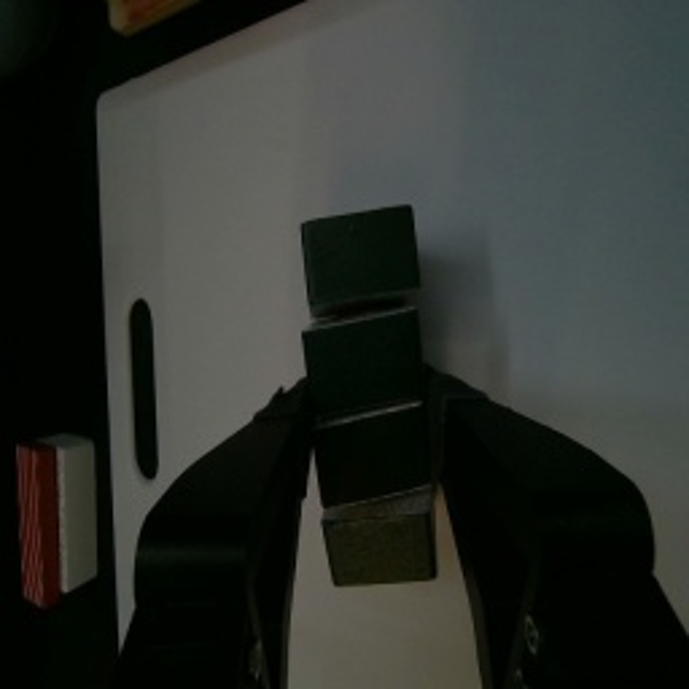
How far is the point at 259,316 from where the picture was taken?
190 mm

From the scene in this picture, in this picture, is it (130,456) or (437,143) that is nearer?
(437,143)

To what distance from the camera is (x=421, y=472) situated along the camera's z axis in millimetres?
119

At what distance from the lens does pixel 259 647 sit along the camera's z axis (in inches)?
3.17

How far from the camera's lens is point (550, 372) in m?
0.139

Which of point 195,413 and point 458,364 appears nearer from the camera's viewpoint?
point 458,364

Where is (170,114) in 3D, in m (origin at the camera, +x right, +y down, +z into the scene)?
(-0.089, -0.087, 0.211)

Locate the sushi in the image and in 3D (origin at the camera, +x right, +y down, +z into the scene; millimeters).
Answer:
(359,337), at (3, -2, 117)

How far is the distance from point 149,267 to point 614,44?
0.212 m

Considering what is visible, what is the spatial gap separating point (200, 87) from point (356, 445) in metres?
0.160

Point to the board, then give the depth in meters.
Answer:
(539, 243), 0.139 meters

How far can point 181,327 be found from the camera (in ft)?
0.693

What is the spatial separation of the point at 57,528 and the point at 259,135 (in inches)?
7.85

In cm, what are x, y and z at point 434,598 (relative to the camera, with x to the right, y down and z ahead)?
(3.3, 7.2, 15.8)

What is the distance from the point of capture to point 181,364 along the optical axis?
0.696 feet

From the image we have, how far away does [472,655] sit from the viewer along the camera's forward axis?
152 mm

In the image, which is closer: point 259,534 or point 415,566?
point 259,534

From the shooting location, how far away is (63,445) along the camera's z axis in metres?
0.239

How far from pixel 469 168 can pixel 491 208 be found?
0.044 ft
